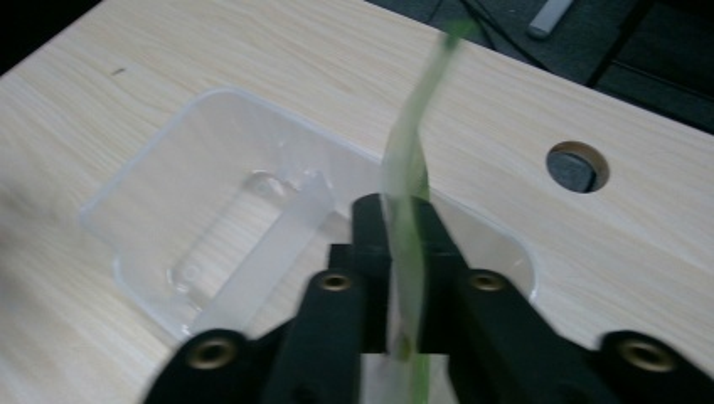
How far off is point [138, 330] from whoever took this picture?
A: 454 millimeters
B: 271 millimeters
C: 759 millimeters
D: 1269 millimeters
B
Estimate the distance between the camera and point [660, 91].
A: 1045 millimeters
B: 697 millimeters
A
From the camera's point of view, which is nearer: point [635, 273] or point [506, 305]?
A: point [635, 273]
B: point [506, 305]
B
How far from the camera would you say point [177, 73] is?
A: 645 millimeters
B: 380 millimeters
C: 224 millimeters
B
What is the true 3D distance from point [177, 73] to point [253, 59]?
A: 39 millimeters
B: 80 millimeters
B
Is the camera more than 200 millimeters away from point [253, 59]?
A: Yes
B: No
A
